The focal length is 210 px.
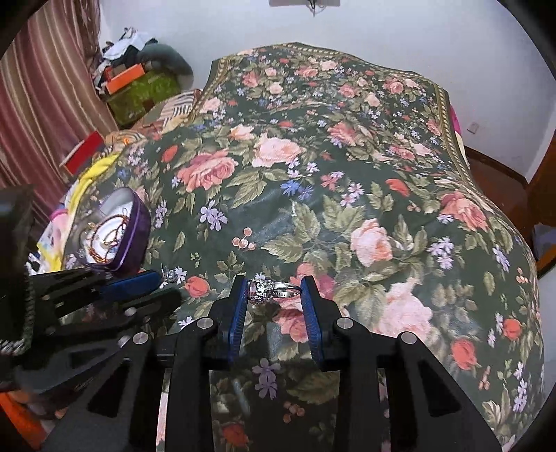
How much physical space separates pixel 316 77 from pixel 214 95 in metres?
0.275

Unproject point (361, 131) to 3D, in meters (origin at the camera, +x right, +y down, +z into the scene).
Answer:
(0.145, -0.156, 0.295)

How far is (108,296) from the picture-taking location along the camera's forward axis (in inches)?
4.77

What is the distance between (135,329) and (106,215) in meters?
0.142

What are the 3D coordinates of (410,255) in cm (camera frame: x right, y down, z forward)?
(9.9, 1.8, 12.8)

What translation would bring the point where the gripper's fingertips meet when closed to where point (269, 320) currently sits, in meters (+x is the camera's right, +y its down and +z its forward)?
(-0.002, 0.026, 0.011)

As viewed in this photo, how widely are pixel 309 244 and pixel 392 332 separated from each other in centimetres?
8.4

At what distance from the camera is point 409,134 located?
0.380 meters

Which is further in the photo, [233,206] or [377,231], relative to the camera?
[233,206]

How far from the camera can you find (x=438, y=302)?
93mm

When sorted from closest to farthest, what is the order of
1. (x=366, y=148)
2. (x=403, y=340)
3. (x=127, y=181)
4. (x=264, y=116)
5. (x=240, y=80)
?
(x=403, y=340)
(x=127, y=181)
(x=366, y=148)
(x=264, y=116)
(x=240, y=80)

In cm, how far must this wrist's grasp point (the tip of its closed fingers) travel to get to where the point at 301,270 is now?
3.0

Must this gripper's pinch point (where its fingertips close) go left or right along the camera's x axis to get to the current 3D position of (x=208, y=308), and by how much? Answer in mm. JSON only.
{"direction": "left", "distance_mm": 48}

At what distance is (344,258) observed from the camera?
0.145 m

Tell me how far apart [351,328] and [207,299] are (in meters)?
0.114

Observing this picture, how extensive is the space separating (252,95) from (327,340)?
52.6 centimetres

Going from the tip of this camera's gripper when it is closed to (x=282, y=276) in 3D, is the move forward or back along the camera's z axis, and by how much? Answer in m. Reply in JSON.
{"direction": "forward", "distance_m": 0.021}

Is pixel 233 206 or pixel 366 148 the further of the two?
pixel 366 148

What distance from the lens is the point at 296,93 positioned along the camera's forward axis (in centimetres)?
42.8

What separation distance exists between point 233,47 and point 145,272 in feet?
4.857

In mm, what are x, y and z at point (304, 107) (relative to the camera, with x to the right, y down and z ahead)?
(54, -197, 304)

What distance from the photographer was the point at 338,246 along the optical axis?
0.147m

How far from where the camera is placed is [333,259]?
146 mm

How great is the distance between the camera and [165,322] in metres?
0.139

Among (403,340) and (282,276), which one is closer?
(403,340)

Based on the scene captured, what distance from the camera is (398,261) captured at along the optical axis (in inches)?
5.13

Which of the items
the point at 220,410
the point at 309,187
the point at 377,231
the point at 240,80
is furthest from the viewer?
the point at 240,80
